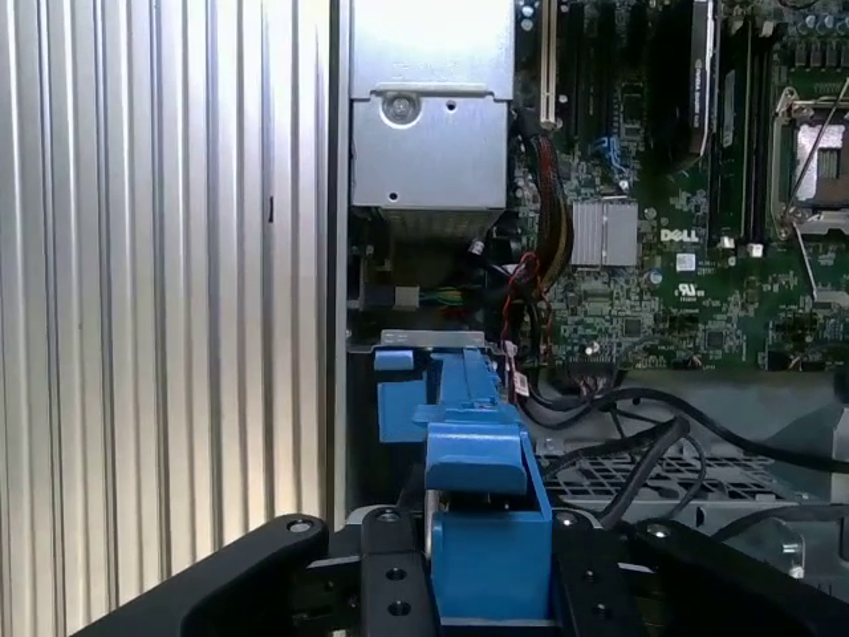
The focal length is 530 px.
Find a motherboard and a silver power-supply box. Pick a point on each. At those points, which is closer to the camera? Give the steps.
Motherboard: pixel (730, 272), depth ≈ 36.2 cm
Silver power-supply box: pixel (431, 63), depth ≈ 21.0 cm
Compare the depths: 21.0 < 36.2
Closer to the camera: silver power-supply box
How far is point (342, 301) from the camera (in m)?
0.211
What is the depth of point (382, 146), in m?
0.212
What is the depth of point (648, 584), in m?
0.098
